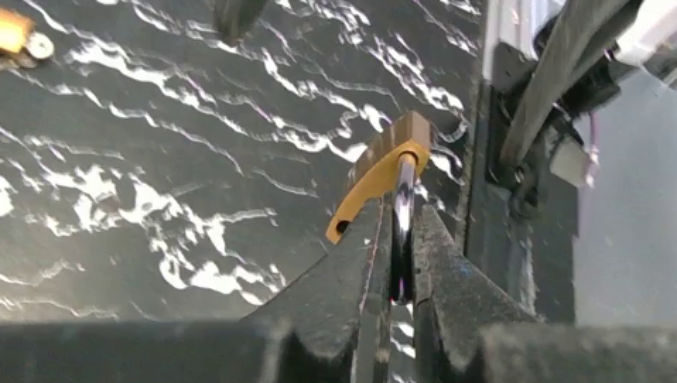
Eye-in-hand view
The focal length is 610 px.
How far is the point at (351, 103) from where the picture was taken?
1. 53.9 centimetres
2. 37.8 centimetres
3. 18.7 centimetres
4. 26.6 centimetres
1
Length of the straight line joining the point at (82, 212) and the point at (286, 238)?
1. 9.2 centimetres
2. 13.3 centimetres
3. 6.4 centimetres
2
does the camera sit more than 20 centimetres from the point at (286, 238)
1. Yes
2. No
1
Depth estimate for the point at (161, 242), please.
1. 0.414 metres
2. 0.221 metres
1
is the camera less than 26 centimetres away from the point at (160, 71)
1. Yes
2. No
2
